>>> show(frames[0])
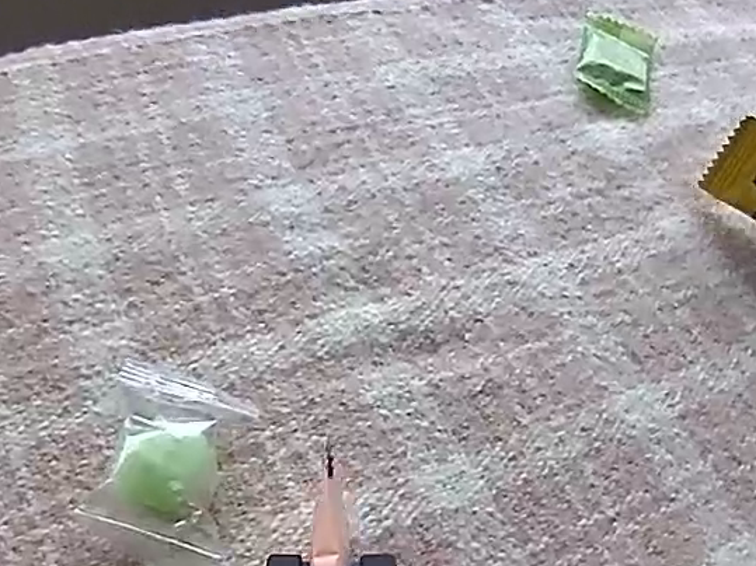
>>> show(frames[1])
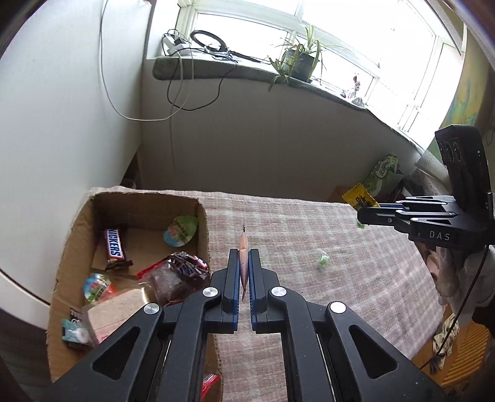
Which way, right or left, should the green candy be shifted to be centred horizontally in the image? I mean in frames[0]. right
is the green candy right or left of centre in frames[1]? right
